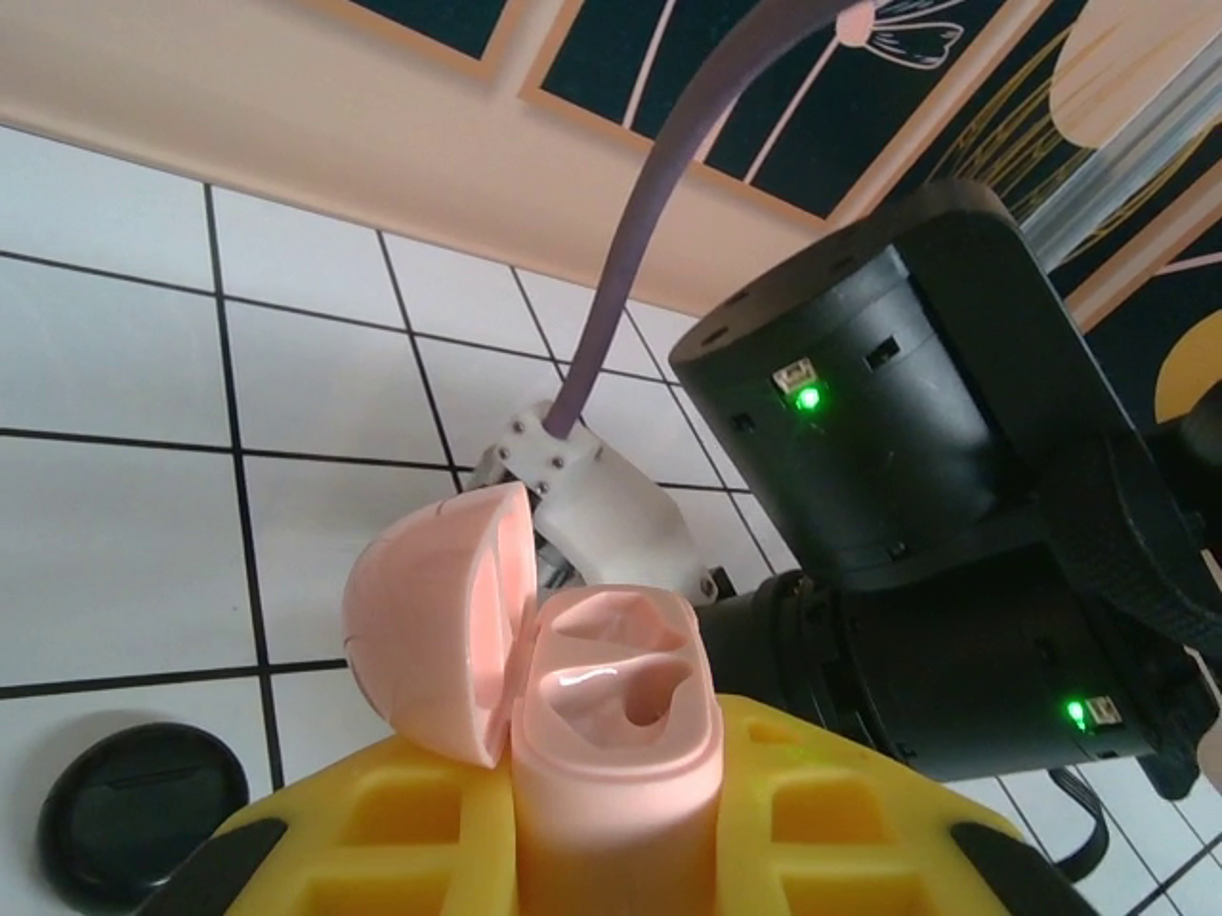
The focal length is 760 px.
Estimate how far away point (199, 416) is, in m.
0.314
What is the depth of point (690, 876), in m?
0.066
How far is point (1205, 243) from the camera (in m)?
0.694
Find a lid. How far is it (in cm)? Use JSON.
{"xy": [440, 596], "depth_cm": 6.9}
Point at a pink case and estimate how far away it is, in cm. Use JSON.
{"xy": [596, 682], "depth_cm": 7.9}
